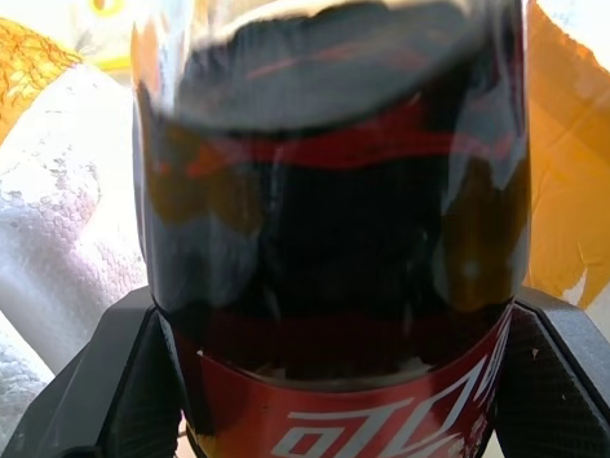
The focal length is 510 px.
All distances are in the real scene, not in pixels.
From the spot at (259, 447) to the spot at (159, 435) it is 0.018m.
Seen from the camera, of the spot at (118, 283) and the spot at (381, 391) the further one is the spot at (118, 283).
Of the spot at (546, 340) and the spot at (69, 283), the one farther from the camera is the spot at (69, 283).
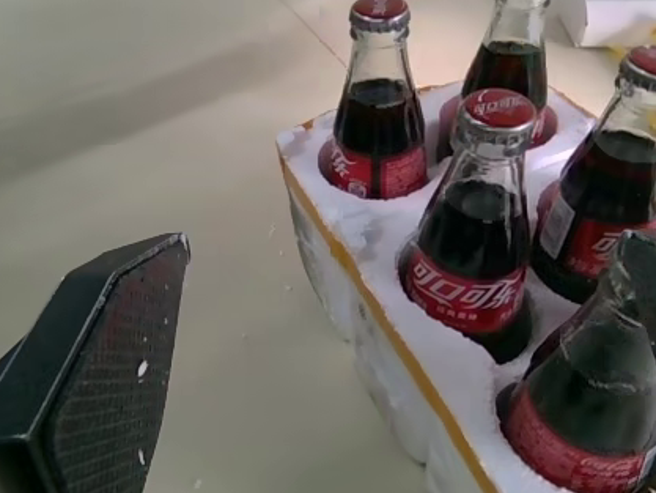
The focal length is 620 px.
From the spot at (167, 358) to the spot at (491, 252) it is 0.165m.
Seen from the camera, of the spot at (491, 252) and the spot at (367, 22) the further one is the spot at (367, 22).
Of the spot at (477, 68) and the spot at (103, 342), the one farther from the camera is the spot at (477, 68).
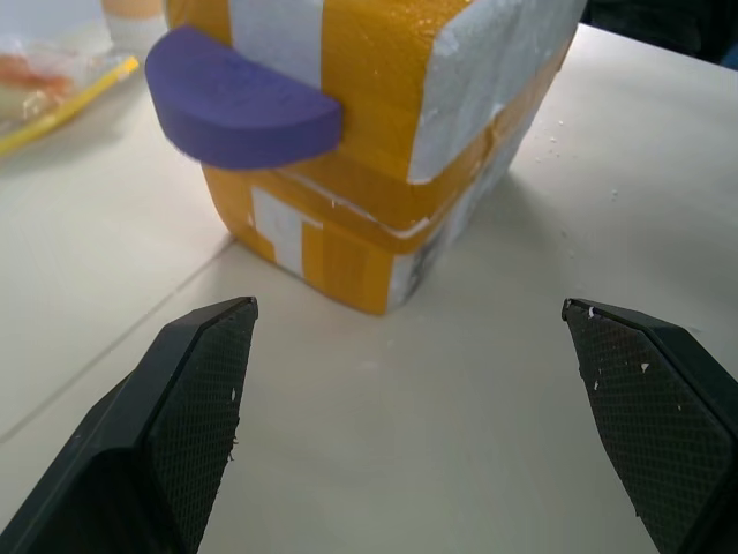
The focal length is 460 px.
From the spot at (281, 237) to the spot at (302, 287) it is 0.046m.
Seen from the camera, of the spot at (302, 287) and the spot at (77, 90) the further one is the spot at (77, 90).
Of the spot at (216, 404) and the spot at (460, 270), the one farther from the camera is the spot at (460, 270).
